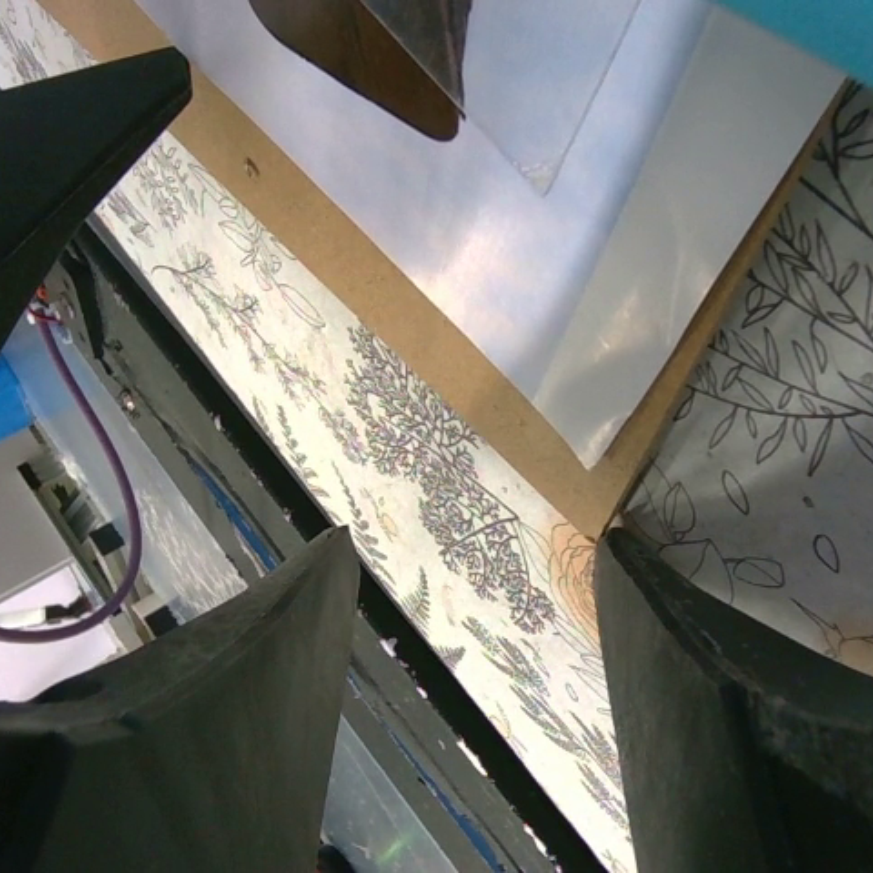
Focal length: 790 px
Taken left-right from the claw, the brown backing board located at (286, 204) is located 43 millimeters left.
Along the gripper's pointing direction, the brown backing board lies ahead of the fingertips by 74 millimeters.
